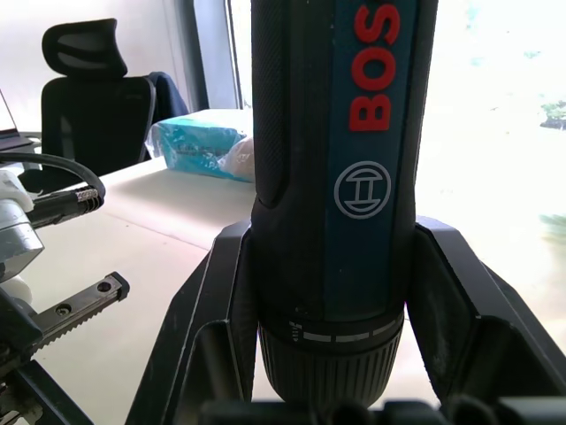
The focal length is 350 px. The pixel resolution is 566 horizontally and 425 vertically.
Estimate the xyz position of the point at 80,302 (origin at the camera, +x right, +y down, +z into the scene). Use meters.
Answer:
(-0.102, 0.046, 0.173)

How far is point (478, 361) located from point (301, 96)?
0.187 feet

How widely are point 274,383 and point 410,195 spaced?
6.2 cm

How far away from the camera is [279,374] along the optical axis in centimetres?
8.7

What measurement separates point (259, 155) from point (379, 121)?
2.5 centimetres

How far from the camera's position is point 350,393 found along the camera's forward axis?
0.084m

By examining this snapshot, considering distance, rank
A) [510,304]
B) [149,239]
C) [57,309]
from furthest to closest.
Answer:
[149,239], [57,309], [510,304]

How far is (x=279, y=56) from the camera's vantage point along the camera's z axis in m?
0.062

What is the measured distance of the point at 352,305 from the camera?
74 mm

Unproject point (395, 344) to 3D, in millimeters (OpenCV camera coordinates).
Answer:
(28, 33, 85)

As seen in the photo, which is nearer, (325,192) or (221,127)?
(325,192)

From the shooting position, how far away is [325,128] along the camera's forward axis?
62mm

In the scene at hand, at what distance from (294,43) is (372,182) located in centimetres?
2.9

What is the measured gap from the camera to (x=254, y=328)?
0.264ft

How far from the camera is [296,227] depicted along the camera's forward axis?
0.069 m

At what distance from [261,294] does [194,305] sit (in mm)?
22

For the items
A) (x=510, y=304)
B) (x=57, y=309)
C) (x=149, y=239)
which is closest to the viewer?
(x=510, y=304)

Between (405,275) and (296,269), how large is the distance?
0.082 ft

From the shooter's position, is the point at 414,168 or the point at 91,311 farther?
the point at 91,311

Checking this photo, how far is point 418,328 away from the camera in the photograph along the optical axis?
0.076 metres

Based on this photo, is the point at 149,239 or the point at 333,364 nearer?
the point at 333,364

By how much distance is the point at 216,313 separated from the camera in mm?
60

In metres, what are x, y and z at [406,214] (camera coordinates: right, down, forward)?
(0.025, 0.001, 0.071)
